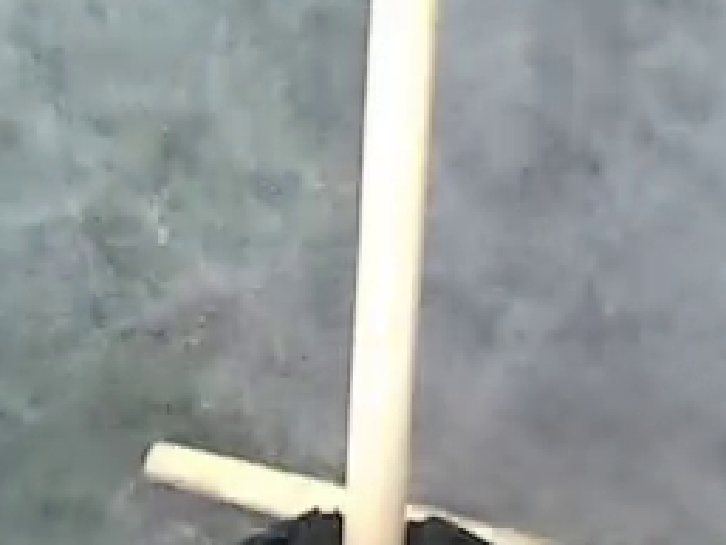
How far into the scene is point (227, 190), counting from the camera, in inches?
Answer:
6.5 in
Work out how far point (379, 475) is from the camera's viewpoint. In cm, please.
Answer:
12.7 cm
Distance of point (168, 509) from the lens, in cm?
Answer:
17.3 cm
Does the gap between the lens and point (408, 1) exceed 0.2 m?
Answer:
no
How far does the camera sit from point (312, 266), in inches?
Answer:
6.5 in
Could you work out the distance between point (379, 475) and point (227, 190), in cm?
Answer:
5.2 cm
